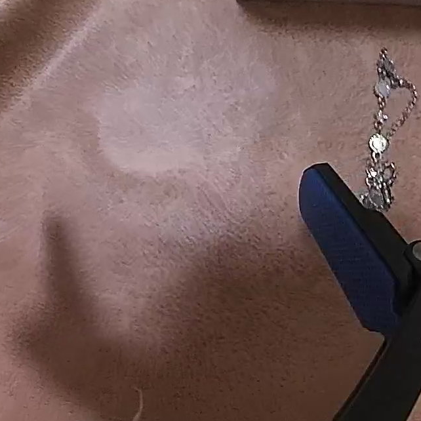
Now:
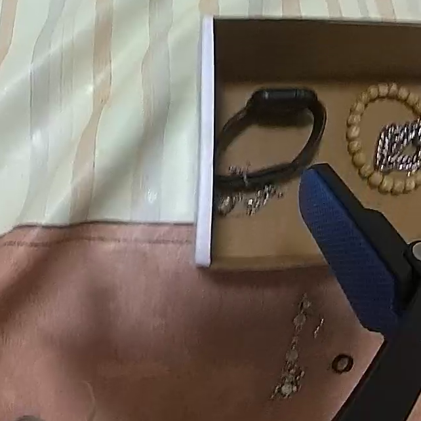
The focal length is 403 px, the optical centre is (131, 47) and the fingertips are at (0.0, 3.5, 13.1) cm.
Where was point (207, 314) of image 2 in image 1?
[256, 70]
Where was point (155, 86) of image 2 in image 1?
out of view
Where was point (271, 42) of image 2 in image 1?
out of view
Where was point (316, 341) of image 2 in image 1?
[411, 125]
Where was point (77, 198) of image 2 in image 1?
out of view
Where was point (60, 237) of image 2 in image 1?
out of view
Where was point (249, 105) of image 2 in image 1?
out of view
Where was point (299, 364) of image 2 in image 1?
[389, 159]
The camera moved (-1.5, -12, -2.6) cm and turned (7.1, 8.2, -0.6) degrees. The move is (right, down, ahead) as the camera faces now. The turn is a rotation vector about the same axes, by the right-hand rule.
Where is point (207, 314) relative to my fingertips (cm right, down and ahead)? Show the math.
In image 1: (256, 70)
Lens distortion: too large to triangulate
Depth ≈ 18.6 cm
Right of the camera ≈ 4.2 cm
Down from the camera ≈ 14.9 cm
From the fingertips = (right, down, depth) - fingertips = (4.2, 14.9, 18.6) - (0.0, 3.5, 13.1) = (4.2, 11.4, 5.5) cm
Between the fingers? no
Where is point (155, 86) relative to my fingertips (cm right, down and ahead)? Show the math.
In image 1: out of view, so can't triangulate
Depth ≈ 24.7 cm
Right of the camera = (x - centre x) × depth / focal length = (155 - 131) × 24.7 / 403 = 1.5 cm
Down from the camera = (y - centre y) × depth / focal length = (86 - 47) × 24.7 / 403 = 2.4 cm
From the fingertips = (right, down, depth) - fingertips = (1.5, 2.4, 24.7) - (0.0, 3.5, 13.1) = (1.5, -1.1, 11.6) cm
Between the fingers? no
